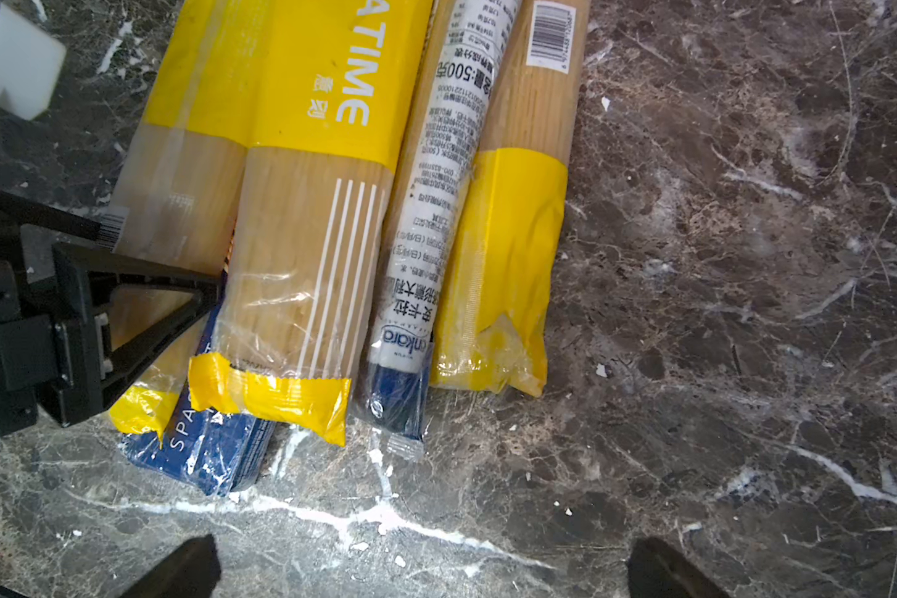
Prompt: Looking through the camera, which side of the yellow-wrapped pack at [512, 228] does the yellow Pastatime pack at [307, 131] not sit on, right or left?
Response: Right.

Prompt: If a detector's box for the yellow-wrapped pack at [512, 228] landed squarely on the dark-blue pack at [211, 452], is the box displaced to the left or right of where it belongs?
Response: Left.

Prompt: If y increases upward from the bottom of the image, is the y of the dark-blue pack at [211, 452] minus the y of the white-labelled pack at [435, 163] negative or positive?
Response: Negative.

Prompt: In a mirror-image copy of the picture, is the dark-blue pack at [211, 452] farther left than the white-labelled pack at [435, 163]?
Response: No.

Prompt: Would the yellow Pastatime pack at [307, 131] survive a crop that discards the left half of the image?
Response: No.

